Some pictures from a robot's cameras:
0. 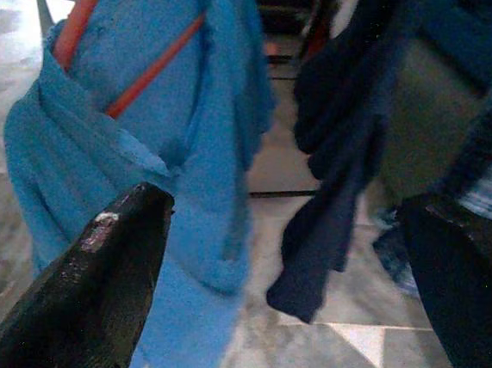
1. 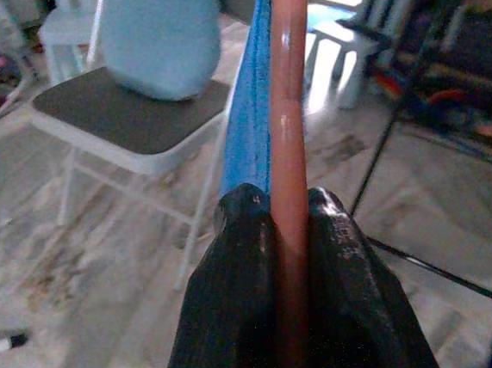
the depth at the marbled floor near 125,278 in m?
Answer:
0.903 m
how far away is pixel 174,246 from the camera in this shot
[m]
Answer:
0.979 m
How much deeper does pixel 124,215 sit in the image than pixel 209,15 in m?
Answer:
0.369 m
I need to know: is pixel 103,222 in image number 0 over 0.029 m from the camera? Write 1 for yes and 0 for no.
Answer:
1
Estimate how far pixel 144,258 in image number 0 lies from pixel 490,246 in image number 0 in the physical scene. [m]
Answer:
0.072 m
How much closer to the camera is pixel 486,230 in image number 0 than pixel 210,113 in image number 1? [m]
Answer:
0.684 m
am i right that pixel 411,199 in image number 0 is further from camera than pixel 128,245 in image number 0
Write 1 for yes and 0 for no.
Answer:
1
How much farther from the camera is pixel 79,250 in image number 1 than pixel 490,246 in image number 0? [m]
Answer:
0.882 m
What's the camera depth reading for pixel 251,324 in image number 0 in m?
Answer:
0.788 m
